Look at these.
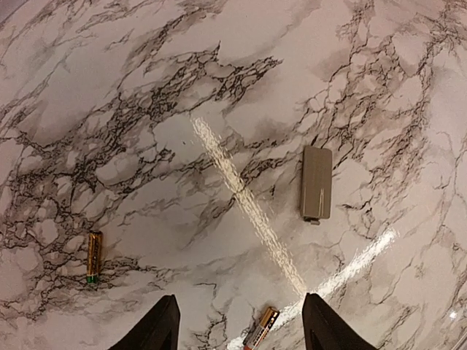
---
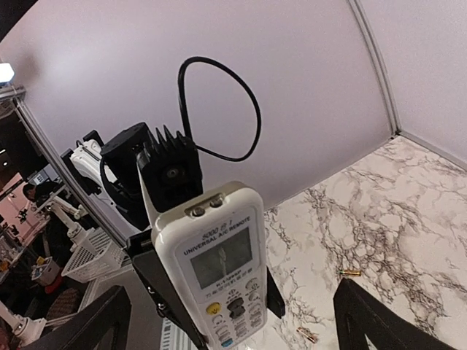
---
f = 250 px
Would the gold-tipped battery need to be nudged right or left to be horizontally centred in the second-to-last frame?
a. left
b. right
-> b
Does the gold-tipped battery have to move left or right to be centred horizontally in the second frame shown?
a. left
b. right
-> a
